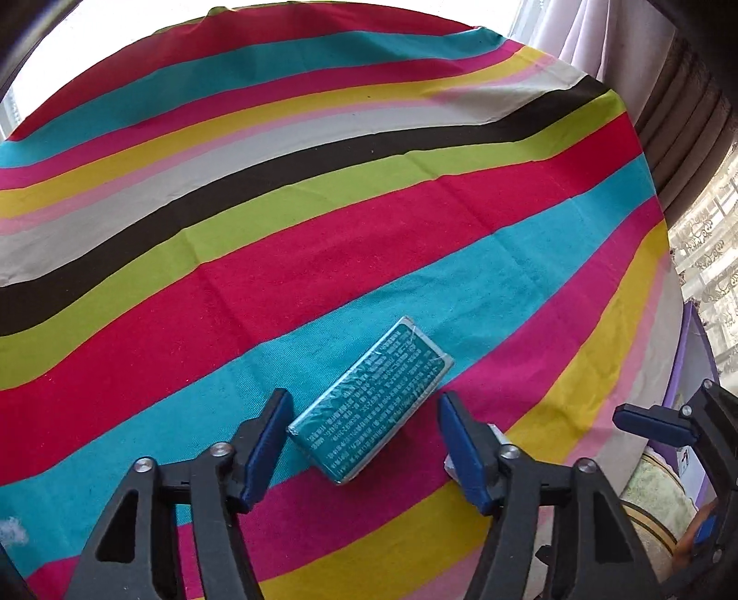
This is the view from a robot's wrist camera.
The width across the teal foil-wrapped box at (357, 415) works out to three centimetres.
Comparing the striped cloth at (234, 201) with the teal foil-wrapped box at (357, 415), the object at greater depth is the striped cloth.
